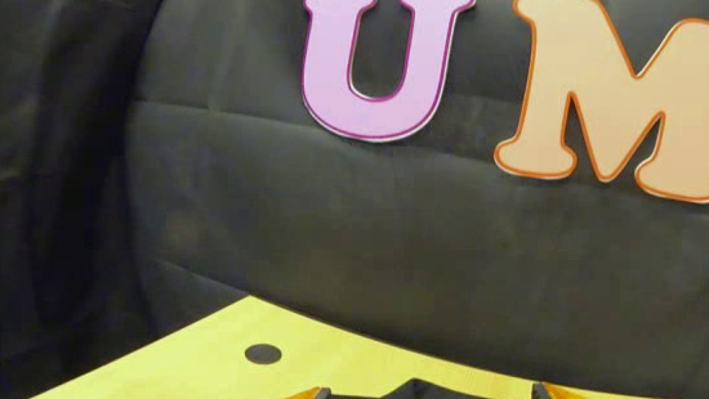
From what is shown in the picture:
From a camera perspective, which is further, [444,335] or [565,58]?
[444,335]

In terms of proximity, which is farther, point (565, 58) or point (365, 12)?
point (365, 12)

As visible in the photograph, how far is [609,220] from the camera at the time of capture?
0.507 metres

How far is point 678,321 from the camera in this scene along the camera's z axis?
468 millimetres

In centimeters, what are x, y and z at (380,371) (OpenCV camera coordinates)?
(3.2, 28.1, 57.0)

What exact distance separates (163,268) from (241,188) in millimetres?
341

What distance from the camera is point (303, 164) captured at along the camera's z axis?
71.1cm

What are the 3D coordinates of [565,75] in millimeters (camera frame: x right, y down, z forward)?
(277, -201, 506)

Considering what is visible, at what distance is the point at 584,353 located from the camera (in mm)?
541

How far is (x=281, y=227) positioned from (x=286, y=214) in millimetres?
30

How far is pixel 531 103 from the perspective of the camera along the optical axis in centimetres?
53.4

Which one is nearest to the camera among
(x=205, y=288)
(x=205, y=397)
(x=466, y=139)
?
(x=205, y=397)

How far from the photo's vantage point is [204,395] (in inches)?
18.41

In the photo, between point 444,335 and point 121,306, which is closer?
point 444,335

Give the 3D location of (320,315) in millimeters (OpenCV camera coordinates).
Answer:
(-67, 238, 750)

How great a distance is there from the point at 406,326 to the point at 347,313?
4.38 inches

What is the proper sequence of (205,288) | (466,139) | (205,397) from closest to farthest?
(205,397) → (466,139) → (205,288)

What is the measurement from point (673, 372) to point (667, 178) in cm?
35.5

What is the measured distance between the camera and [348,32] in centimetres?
64.6

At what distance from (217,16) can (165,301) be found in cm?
73.0

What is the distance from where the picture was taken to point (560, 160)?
20.82 inches

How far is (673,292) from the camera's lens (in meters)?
0.470

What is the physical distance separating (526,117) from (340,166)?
299 millimetres
